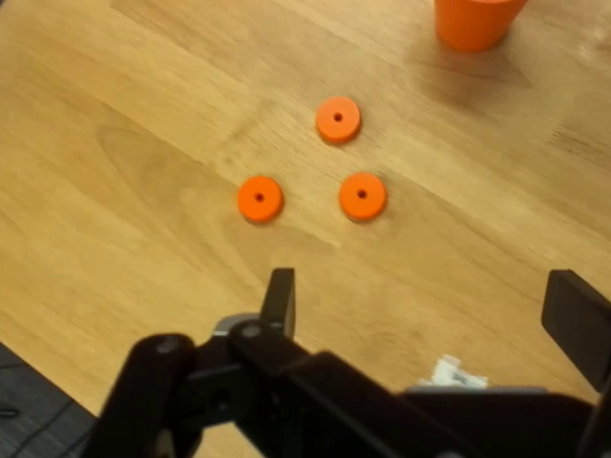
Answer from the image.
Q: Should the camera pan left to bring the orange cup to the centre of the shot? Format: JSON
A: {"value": "no"}
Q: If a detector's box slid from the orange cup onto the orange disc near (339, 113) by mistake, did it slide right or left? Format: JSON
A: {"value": "left"}
